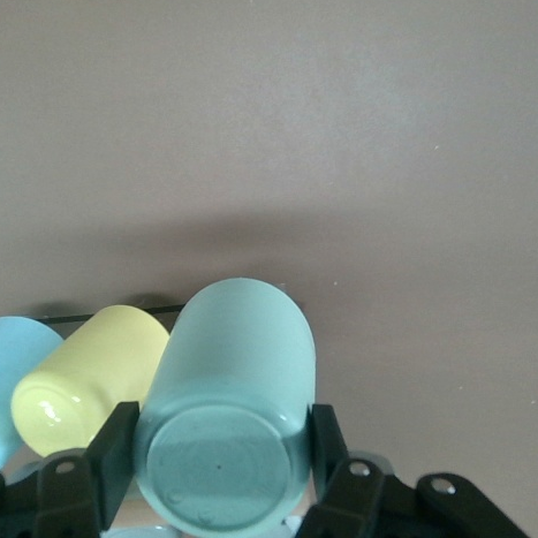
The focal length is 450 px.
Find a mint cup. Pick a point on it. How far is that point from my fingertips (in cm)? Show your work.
Where the fingertips would meet: at (228, 425), depth ≈ 16.4 cm
Mint cup: at (232, 413), depth ≈ 13.1 cm
Ahead = object depth - fingertip depth = 13.1 - 16.4 = -3.3 cm
Right of the fingertips ≈ 0.3 cm
Down from the fingertips ≈ -1.6 cm
Total distance = √(ahead² + right² + down²) = √((-3.3)² + 0.3² + (-1.6)²) = 3.7 cm
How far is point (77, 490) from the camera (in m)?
0.10
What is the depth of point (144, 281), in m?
0.38
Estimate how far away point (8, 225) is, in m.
0.38
